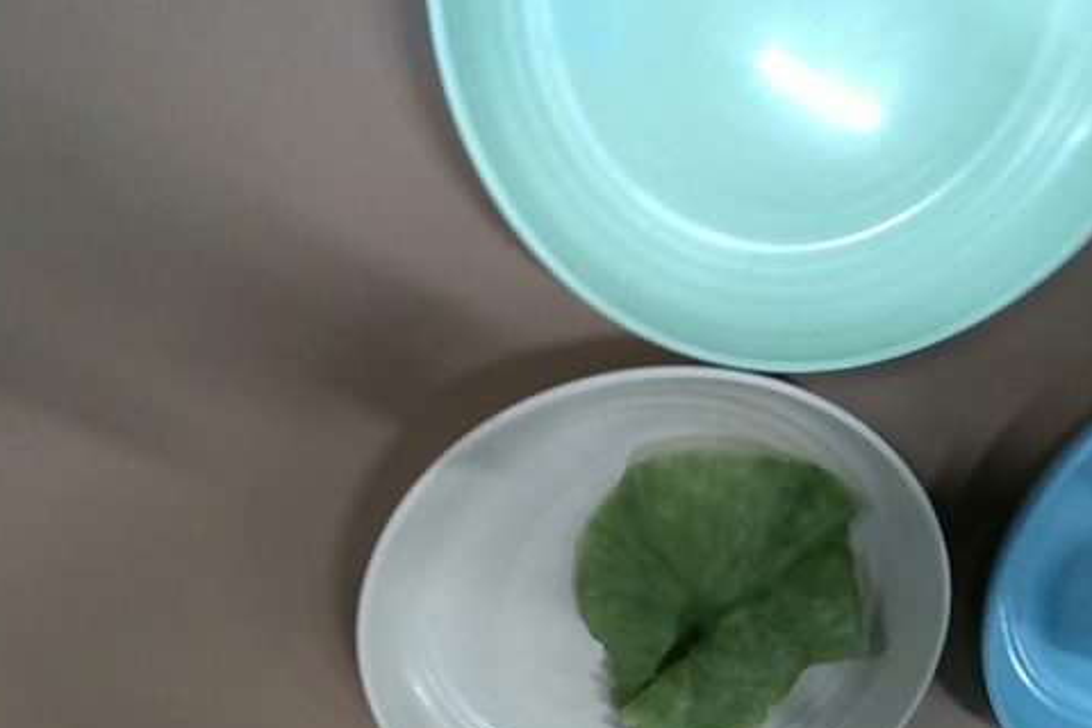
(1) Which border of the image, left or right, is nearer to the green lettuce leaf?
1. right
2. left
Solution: 1
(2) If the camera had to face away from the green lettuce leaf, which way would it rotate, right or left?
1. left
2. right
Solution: 1
